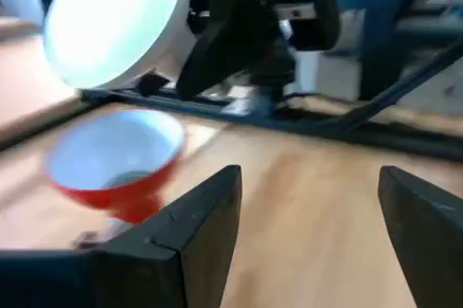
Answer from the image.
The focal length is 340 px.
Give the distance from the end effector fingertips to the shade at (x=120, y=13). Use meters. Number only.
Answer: 0.146
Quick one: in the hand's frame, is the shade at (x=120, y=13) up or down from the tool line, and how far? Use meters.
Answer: up: 0.047
